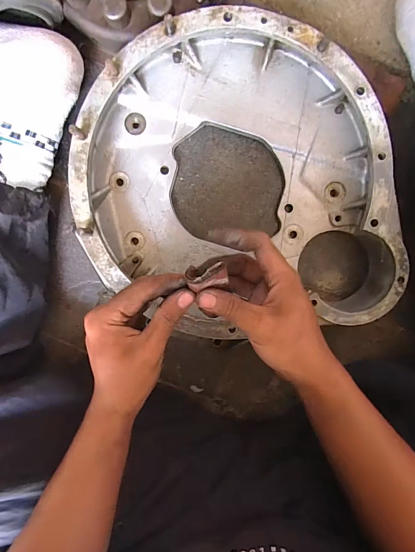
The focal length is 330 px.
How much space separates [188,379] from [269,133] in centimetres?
34.8

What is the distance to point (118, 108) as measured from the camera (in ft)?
1.323

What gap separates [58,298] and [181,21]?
360mm

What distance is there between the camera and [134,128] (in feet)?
1.343

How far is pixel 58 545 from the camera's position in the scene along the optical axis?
0.926 feet

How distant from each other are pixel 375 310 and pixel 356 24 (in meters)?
0.351

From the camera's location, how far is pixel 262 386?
0.472 m

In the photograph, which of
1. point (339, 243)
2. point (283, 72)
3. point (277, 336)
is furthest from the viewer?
point (339, 243)

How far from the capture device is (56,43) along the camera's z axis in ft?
1.160

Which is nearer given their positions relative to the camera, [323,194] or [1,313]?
[1,313]

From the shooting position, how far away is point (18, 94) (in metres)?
0.356

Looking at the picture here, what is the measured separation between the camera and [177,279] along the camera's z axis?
0.283m

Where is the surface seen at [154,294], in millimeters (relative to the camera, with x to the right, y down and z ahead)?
(-46, 15, 281)

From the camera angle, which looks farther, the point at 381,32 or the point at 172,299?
the point at 381,32

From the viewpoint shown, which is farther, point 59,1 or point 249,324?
point 59,1

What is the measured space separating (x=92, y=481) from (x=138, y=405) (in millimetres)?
78

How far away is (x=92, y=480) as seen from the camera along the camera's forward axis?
0.945ft

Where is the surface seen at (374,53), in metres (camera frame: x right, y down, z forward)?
(0.209, -0.279, 0.412)

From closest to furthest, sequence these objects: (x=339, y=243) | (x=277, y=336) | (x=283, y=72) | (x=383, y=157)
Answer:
(x=277, y=336), (x=383, y=157), (x=283, y=72), (x=339, y=243)

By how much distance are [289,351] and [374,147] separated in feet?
0.810

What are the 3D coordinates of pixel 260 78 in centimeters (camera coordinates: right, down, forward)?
(6.3, -23.6, 39.4)

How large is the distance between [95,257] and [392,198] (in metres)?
0.337

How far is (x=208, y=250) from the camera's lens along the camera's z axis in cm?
43.0
